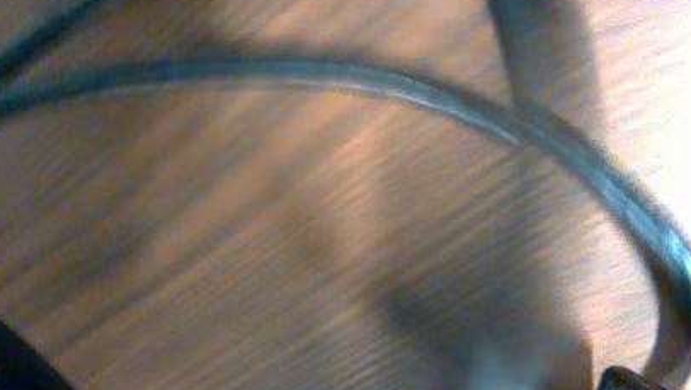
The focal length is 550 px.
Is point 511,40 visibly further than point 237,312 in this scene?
No

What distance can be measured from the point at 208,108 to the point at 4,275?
7.3cm

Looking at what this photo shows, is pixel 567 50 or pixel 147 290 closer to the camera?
pixel 567 50

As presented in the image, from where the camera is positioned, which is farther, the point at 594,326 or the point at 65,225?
the point at 65,225

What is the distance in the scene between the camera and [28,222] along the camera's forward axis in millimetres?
131

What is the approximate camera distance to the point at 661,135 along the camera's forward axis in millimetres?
94

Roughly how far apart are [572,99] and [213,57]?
0.225 ft

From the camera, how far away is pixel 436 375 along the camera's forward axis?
112 millimetres

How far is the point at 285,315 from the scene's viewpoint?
11.8 cm

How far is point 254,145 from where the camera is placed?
0.370 ft

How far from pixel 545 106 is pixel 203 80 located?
0.218ft

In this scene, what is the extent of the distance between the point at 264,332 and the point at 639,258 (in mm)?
75

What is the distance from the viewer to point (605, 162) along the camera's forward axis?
9.7cm

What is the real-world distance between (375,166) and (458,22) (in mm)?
30

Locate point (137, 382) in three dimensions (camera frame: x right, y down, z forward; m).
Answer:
(-0.051, 0.045, 0.132)

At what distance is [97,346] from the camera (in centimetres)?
13.3

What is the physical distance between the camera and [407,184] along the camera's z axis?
10.7 cm

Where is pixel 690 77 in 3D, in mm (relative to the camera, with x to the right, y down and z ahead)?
(56, -19, 92)

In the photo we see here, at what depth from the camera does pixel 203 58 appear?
0.112 metres

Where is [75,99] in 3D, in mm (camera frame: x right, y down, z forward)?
(-60, -21, 121)

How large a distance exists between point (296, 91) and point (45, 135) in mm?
63
